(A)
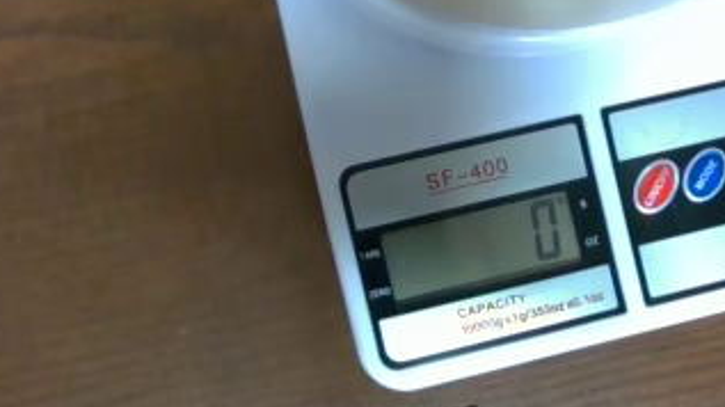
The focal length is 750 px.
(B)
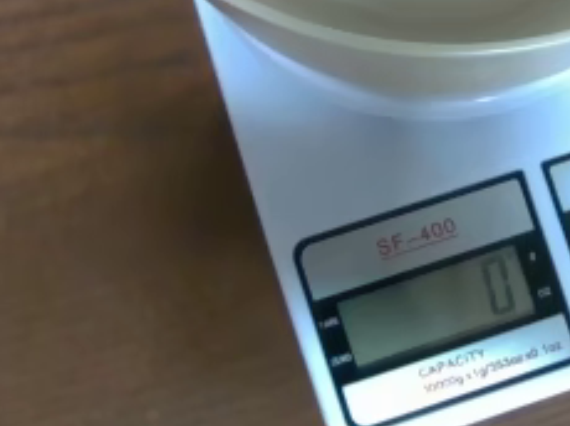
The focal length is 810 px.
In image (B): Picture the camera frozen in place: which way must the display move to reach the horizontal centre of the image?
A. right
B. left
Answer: B.
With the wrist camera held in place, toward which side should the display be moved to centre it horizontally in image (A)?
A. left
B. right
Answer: A.
